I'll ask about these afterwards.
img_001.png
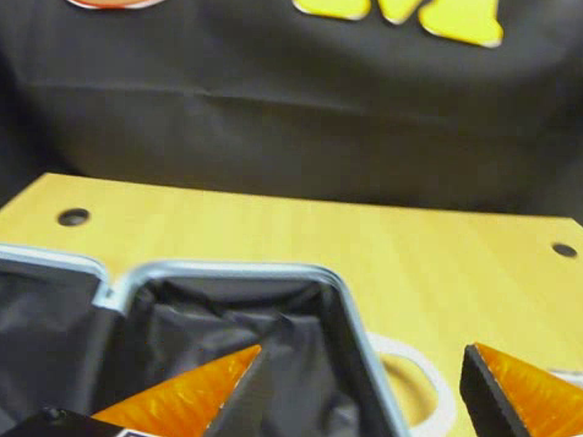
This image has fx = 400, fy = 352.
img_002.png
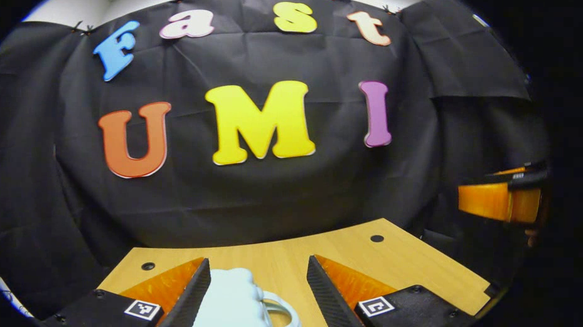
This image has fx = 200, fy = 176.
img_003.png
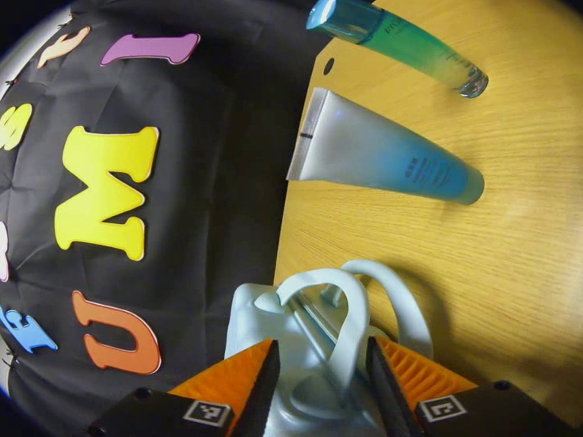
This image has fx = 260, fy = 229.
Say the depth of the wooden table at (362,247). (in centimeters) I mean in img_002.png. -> approximately 58.0 cm
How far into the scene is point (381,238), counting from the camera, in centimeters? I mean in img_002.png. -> approximately 61.6 cm
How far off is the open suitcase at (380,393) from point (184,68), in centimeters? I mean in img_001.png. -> approximately 56.0 cm
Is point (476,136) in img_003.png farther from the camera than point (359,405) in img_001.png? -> no
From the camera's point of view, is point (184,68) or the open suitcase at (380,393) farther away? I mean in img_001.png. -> point (184,68)
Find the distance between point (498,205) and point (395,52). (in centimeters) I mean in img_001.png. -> approximately 39.4 cm
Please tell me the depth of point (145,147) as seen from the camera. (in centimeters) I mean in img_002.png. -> approximately 55.4 cm
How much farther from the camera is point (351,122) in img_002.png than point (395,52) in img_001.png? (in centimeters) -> 17.5 cm
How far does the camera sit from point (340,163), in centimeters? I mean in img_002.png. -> approximately 69.8 cm
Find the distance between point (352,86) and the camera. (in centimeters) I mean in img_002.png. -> approximately 70.5 cm
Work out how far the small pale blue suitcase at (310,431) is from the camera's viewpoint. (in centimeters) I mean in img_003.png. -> approximately 8.2 cm
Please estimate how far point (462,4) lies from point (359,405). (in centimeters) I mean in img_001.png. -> approximately 62.3 cm
